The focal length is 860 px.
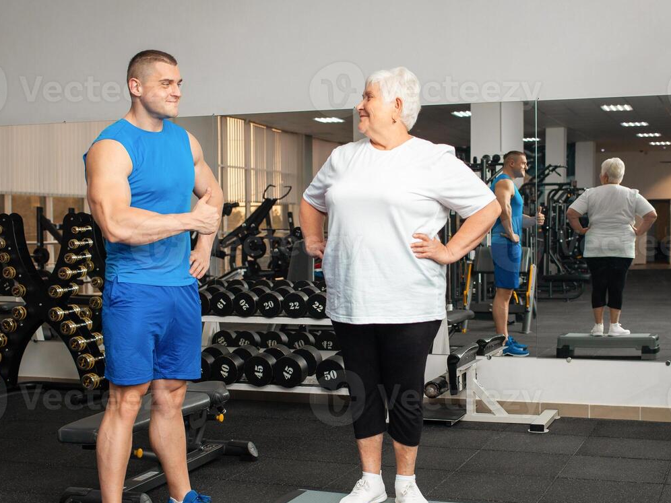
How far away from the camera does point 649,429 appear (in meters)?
3.77

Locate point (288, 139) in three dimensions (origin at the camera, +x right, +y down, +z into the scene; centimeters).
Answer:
(-26, -61, 469)

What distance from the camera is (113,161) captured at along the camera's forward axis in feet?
7.44

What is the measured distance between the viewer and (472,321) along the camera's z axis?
174 inches

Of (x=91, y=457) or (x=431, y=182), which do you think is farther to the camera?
(x=91, y=457)

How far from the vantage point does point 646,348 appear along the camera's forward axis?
4.00m

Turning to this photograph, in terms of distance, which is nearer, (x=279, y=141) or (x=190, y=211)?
(x=190, y=211)

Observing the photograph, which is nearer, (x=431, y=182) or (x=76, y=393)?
(x=431, y=182)

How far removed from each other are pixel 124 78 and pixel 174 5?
51 centimetres

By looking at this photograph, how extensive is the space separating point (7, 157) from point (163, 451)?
11.0 ft

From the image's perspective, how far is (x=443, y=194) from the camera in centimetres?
220

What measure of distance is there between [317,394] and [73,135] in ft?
7.10

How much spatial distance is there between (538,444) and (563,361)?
2.23 feet

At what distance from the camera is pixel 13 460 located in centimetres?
350

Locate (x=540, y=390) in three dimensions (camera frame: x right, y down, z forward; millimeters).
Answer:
(1011, 687, 4173)

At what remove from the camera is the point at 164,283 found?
2.39 meters

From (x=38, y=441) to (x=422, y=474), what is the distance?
5.75 ft

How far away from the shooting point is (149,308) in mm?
2338

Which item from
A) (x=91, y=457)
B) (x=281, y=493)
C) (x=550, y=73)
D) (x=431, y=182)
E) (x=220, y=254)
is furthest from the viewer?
(x=220, y=254)

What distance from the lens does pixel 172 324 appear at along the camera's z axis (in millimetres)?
2425

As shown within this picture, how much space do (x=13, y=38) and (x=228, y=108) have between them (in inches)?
58.5

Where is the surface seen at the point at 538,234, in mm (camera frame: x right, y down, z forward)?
(1047, -87, 4379)

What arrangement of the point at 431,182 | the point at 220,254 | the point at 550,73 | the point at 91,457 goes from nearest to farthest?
the point at 431,182 < the point at 91,457 < the point at 550,73 < the point at 220,254
